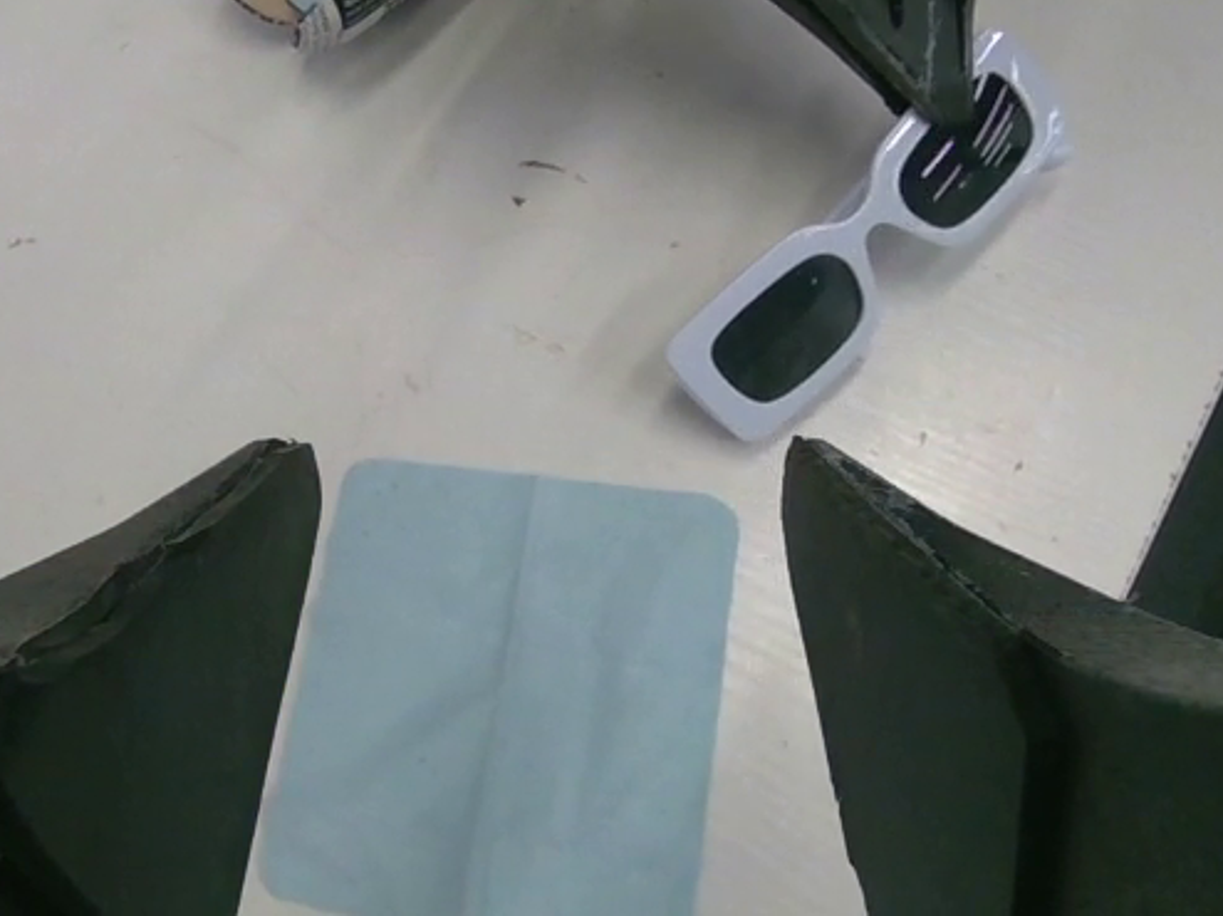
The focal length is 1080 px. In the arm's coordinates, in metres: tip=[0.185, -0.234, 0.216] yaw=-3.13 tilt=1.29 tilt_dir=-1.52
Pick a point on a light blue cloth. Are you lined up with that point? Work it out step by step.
Light blue cloth: at (498, 736)
Where the gripper would land, going straight down: (648, 647)
Offset right in the image: about -0.046 m
Offset up in the image: about -0.026 m
Image right, in the arm's axes = (cos(yaw), sin(yaw)) = (cos(-3.13), sin(-3.13)) = (-1.000, -0.012)
Image up, in the arm's axes = (-sin(yaw), cos(yaw)) = (0.012, -1.000)
Move = offset right * image right + offset up * image up = -0.046 * (-1.000, -0.012) + (-0.026) * (0.012, -1.000) = (0.046, 0.027) m
Target = tip + move = (0.185, -0.234) + (0.046, 0.027) = (0.231, -0.207) m
Distance to move = sqrt(0.046^2 + 0.027^2) = 0.053 m
Lined up (within 0.02 m)? 0.053 >= 0.02, so no
